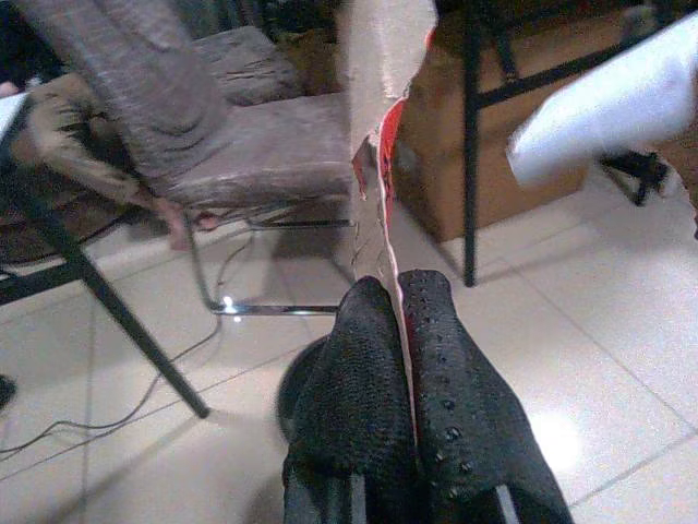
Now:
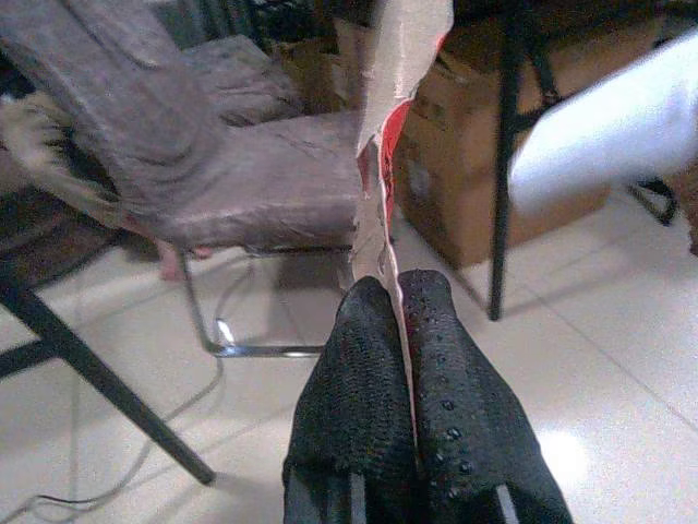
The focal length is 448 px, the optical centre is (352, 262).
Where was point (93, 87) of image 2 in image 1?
[112, 64]
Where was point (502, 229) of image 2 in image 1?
[471, 199]
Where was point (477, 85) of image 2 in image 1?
[450, 66]
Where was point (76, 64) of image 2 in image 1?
[98, 44]
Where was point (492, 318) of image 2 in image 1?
[467, 284]
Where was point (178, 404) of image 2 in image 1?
[180, 351]
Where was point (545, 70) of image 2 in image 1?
[507, 52]
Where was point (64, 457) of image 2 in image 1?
[81, 394]
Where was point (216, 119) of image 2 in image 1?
[221, 99]
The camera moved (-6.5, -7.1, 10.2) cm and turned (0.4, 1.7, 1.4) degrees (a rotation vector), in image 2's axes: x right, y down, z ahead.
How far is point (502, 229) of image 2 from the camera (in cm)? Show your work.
Match in image 1: (471, 199)
Lens distortion: small
Without the rotation = (471, 199) rotated by (-0.4, -1.7, -1.4) degrees = (455, 200)
Parallax in x = 455 - 502 = -47 px
Pixels from centre = 455 - 352 = 103 px
Depth = (focal length × move right - pixels from centre × move ahead) / parallax = (448 × (-6.5) - 103 × 10.2) / (-47) = (-2912 - 1050.6) / (-47) = -3962.6 / (-47) = 84.3 cm
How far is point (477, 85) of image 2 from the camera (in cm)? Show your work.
Match in image 1: (450, 66)
Lens distortion: small
Without the rotation = (450, 66) rotated by (-0.4, -1.7, -1.4) degrees = (431, 69)
Parallax in x = 431 - 477 = -46 px
Pixels from centre = 431 - 352 = 79 px
Depth = (focal length × move right - pixels from centre × move ahead) / parallax = (448 × (-6.5) - 79 × 10.2) / (-46) = (-2912 - 805.8) / (-46) = -3717.8 / (-46) = 80.8 cm
